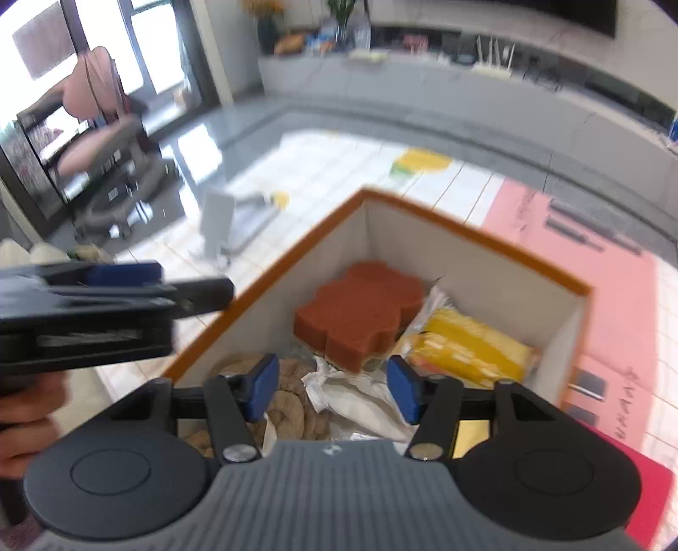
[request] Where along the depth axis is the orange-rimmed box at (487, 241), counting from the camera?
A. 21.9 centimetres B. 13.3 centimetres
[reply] A
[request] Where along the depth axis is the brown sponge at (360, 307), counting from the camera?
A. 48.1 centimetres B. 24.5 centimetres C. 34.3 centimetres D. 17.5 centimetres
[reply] B
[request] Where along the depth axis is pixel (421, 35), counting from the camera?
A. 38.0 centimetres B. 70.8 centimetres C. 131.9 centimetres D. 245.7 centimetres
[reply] C
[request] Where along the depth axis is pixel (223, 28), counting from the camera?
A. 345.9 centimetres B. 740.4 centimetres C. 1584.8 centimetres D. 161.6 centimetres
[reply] D
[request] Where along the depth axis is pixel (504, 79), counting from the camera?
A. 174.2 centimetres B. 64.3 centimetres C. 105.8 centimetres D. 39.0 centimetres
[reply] C
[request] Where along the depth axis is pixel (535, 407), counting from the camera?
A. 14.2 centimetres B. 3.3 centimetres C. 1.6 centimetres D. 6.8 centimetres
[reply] D
